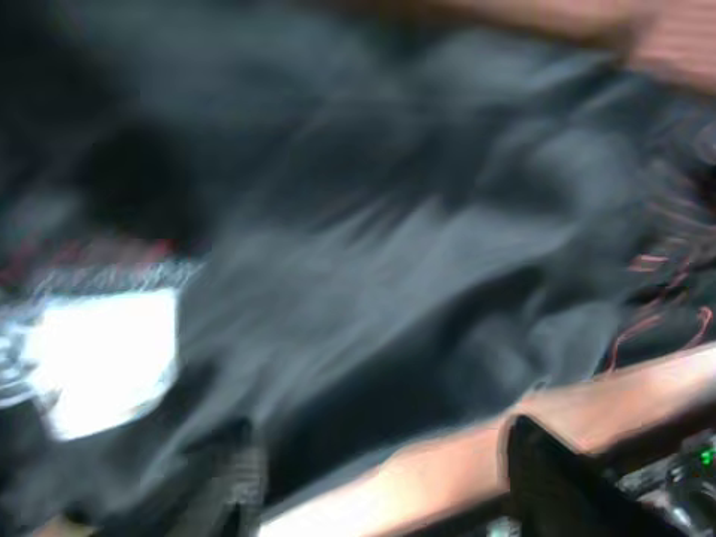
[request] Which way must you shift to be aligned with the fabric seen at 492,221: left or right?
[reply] right
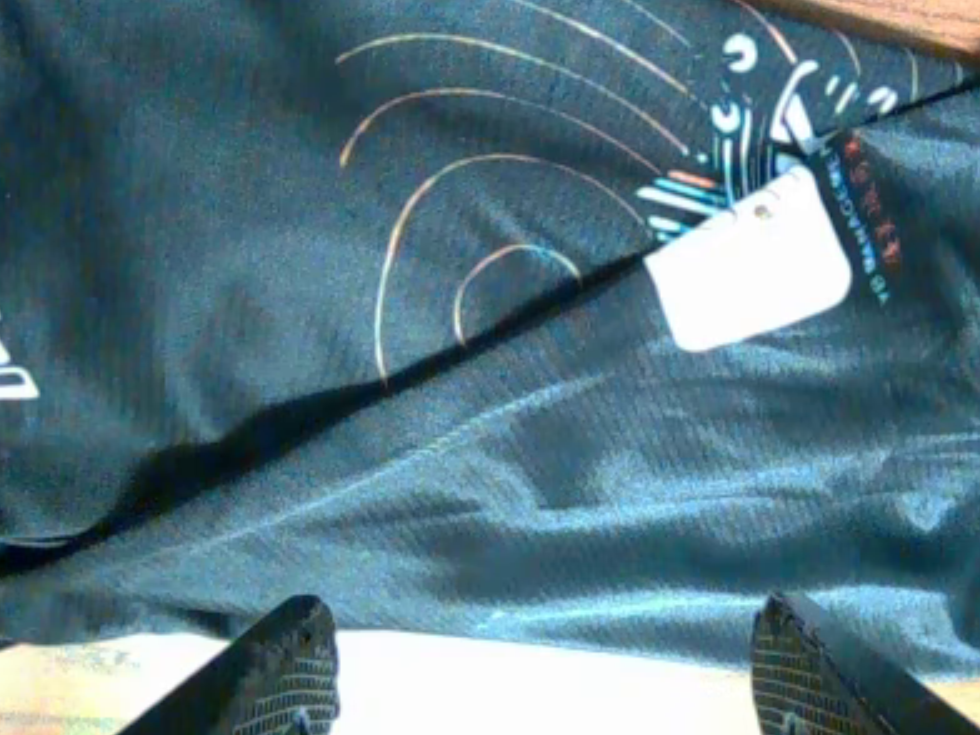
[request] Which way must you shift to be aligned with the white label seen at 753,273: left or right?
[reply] right
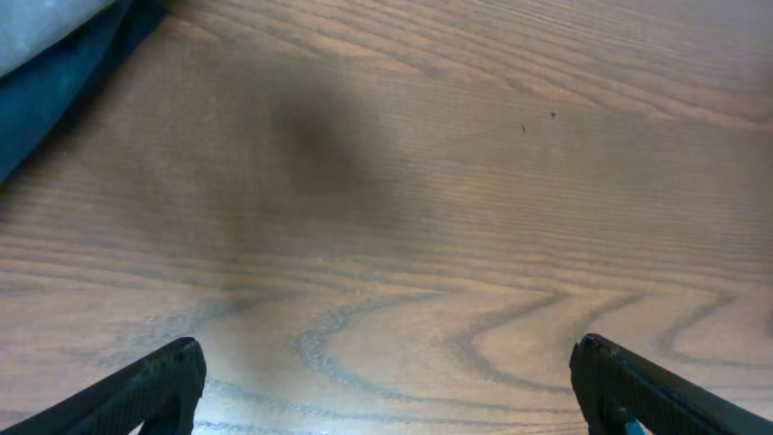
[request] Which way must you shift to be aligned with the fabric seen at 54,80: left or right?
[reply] left
